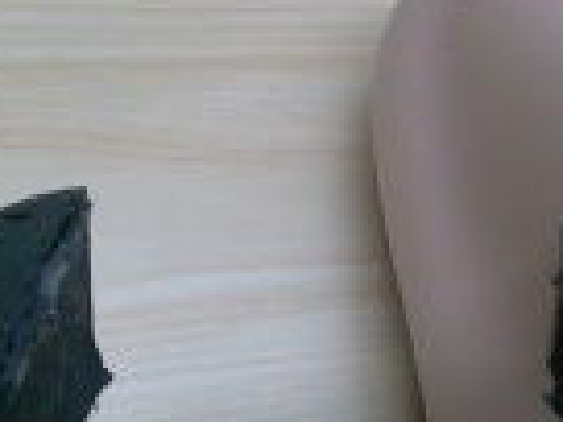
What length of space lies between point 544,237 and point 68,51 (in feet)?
0.393

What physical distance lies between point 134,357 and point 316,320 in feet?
0.112

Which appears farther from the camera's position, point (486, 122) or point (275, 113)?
point (275, 113)

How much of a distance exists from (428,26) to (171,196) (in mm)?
64

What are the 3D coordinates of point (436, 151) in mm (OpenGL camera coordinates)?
(29, 11, -169)

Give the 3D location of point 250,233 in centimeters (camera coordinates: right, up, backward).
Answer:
(-0.6, -0.4, -17.6)

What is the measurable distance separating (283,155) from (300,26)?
4.4 centimetres

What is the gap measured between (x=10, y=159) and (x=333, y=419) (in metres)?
0.082

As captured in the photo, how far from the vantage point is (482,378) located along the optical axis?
0.420ft

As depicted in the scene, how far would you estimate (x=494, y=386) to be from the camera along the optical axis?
0.124 metres

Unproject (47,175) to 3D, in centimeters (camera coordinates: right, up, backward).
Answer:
(-4.6, 0.7, -17.6)

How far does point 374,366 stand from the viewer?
160mm

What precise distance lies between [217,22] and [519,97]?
0.288 ft

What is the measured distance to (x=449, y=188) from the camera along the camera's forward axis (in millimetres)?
162

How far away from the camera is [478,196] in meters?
0.153

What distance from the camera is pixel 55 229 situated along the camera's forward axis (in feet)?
0.294

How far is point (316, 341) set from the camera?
0.162m

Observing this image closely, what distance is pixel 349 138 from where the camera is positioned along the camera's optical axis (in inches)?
7.78

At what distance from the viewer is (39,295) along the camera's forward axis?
82 mm
